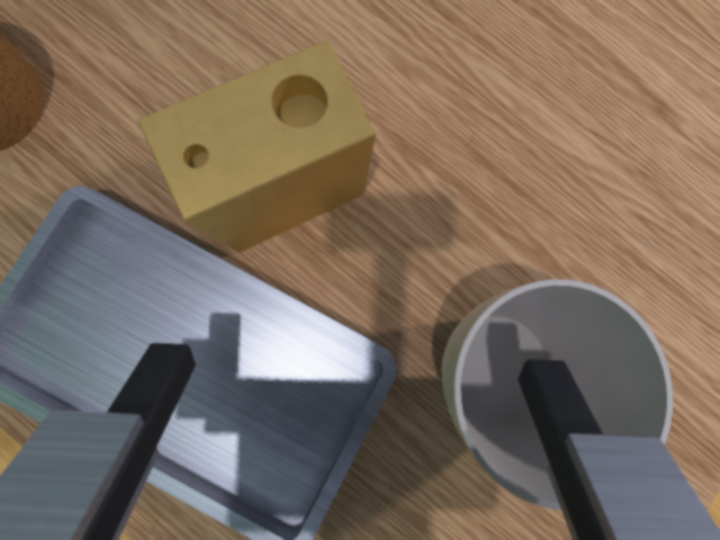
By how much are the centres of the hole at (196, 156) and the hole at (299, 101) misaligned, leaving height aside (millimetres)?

Approximately 37 millimeters

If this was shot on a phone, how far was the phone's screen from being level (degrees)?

Approximately 7 deg

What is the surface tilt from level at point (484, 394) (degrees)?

Approximately 0 deg

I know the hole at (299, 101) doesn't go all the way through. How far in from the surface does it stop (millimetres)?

Approximately 11 millimeters

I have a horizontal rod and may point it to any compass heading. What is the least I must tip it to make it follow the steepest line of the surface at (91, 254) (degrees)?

Approximately 0 deg

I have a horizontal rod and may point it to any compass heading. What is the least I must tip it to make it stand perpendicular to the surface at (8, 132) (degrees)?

Approximately 7 deg

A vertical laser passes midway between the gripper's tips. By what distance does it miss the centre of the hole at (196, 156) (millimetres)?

Approximately 82 millimeters

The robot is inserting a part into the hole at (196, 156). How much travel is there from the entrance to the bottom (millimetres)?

Approximately 6 millimeters

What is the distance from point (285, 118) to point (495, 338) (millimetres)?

Approximately 130 millimeters

